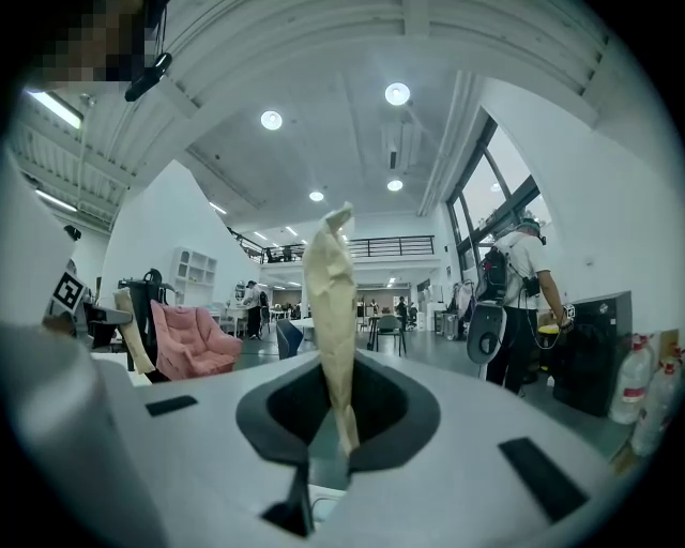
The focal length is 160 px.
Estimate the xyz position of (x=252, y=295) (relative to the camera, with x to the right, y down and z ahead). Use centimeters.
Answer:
(-247.6, 66.1, 404.8)

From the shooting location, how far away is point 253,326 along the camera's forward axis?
3.942 m

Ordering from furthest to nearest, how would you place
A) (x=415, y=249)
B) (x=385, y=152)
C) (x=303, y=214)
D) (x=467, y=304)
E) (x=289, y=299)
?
(x=289, y=299), (x=303, y=214), (x=415, y=249), (x=385, y=152), (x=467, y=304)

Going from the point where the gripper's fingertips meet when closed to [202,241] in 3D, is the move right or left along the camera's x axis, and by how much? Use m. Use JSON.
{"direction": "left", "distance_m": 3.038}

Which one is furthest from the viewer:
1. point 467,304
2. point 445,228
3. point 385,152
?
point 445,228

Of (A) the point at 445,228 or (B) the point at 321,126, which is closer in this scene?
(B) the point at 321,126

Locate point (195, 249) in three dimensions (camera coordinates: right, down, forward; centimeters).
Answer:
(-306.0, -45.6, 264.8)

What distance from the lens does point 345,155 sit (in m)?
4.690

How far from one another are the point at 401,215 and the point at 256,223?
7.390 meters

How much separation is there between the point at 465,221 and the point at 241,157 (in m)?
7.615

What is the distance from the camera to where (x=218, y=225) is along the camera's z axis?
3306mm

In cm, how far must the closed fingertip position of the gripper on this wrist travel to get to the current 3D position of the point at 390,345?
386.4

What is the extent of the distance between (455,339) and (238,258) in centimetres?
606.7

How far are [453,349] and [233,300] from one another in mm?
5276

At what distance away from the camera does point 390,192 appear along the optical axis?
592.8 cm

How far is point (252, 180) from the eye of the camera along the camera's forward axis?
5425mm

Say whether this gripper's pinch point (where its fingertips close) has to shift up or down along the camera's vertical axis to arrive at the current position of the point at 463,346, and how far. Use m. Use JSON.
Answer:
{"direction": "down", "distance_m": 1.503}

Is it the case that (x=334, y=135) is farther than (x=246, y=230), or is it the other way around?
(x=246, y=230)

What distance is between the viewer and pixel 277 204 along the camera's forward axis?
692.1 centimetres

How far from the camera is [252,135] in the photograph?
367.6 cm

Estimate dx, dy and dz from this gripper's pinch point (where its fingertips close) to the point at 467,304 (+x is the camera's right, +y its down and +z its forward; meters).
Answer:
(3.082, 0.755, 3.255)

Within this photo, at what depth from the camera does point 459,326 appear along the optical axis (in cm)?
336.8

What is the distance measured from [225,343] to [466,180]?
598.9 centimetres

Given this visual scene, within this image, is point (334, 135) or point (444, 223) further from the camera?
point (444, 223)

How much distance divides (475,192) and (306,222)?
276.51 inches

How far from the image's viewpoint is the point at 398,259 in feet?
18.727

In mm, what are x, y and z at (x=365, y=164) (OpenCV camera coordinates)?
(796, -3740, 4966)
